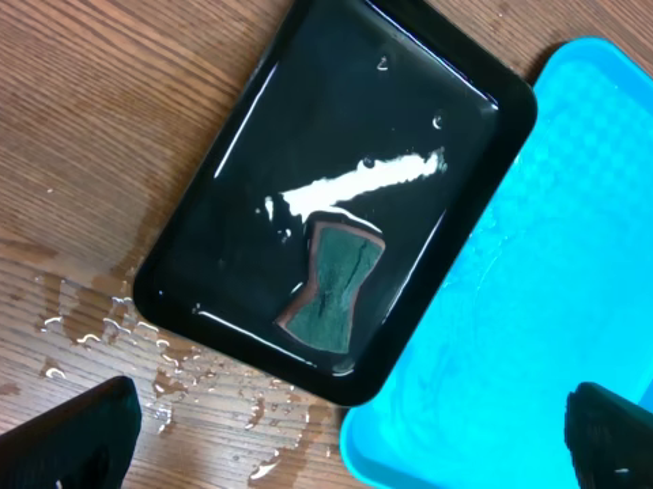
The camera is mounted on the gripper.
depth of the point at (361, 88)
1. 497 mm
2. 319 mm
2. 319 mm
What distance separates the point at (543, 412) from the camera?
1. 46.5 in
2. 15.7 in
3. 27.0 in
2. 15.7 in
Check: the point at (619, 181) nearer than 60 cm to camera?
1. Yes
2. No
1. Yes
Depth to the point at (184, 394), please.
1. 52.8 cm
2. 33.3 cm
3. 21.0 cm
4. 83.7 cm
2. 33.3 cm
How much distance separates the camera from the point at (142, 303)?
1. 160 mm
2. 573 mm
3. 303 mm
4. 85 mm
3. 303 mm
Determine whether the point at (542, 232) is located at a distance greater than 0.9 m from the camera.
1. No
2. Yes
1. No
